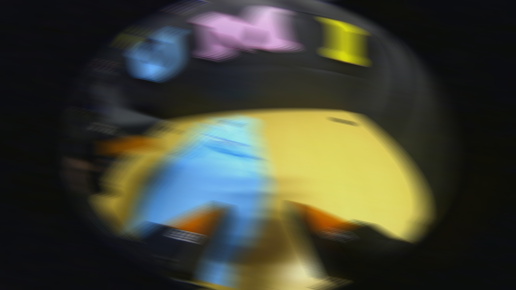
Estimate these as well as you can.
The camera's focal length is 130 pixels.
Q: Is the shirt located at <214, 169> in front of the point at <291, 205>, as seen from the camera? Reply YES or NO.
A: NO
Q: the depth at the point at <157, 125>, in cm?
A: 65.2 cm
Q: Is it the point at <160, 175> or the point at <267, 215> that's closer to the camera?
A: The point at <267, 215>
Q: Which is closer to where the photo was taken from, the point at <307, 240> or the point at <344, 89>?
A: The point at <307, 240>
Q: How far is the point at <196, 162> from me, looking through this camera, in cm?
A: 32.8 cm
